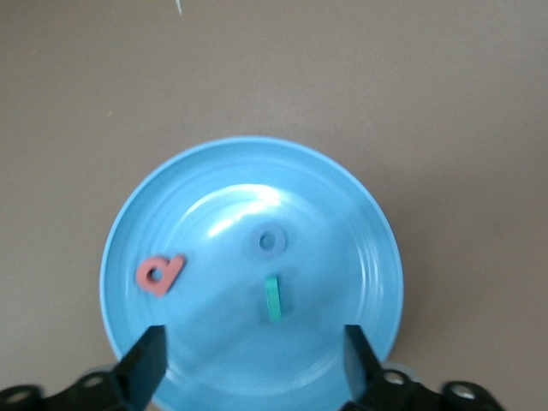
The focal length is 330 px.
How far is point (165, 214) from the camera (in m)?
0.229
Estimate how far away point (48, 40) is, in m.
0.235
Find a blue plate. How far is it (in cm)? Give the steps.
Pixel: (286, 241)
Opposite edges: (101, 274), (402, 274)
Size in the image = 402 - 101 = 301 px
Physical size ≈ 19.6 cm
Distance = focal length · physical size / size in the image = 330 · 19.6 / 301 = 21.5 cm
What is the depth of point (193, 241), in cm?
23.4
